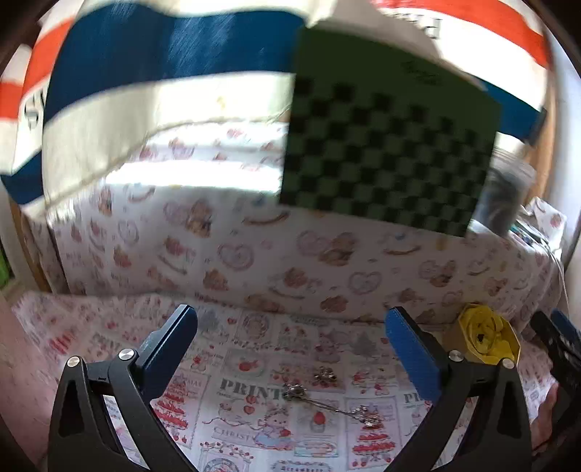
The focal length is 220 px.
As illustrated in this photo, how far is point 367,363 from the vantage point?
0.196m

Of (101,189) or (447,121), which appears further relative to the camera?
(101,189)

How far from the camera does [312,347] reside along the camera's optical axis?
0.688 ft

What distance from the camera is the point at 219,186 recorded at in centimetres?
18.3

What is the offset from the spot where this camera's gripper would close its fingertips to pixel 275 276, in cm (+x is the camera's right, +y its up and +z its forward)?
(-1.3, 0.1, 8.7)

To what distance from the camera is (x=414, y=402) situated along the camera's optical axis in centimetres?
15.1

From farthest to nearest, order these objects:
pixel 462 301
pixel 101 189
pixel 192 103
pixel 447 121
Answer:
pixel 462 301, pixel 101 189, pixel 192 103, pixel 447 121

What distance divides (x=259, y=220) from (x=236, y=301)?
0.103 meters

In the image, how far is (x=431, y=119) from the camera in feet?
0.371

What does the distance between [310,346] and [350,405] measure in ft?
0.248

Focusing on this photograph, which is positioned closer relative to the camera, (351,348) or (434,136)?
(434,136)

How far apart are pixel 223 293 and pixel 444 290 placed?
0.852 feet

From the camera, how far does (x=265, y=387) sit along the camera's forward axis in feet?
0.535

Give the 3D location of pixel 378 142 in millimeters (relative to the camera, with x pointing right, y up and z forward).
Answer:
(59, 66, 128)

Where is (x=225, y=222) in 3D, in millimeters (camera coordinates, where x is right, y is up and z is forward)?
(-57, 17, 194)

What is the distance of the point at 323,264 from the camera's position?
208 millimetres

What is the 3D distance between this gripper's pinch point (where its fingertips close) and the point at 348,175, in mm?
91

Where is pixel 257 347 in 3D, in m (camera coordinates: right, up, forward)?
(-0.031, -0.104, 0.201)

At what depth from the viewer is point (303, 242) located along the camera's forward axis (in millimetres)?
197

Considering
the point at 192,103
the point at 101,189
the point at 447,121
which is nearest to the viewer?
the point at 447,121

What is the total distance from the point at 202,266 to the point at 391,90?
0.228 meters

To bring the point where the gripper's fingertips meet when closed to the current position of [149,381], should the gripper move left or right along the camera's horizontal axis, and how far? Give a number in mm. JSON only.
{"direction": "left", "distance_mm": 49}

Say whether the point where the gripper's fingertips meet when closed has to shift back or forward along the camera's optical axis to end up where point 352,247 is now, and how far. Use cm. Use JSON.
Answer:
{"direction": "forward", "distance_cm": 6.7}

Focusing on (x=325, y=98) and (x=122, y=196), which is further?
(x=122, y=196)

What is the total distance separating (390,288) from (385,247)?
55mm

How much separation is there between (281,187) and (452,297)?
0.814 feet

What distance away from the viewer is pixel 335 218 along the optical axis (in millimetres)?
184
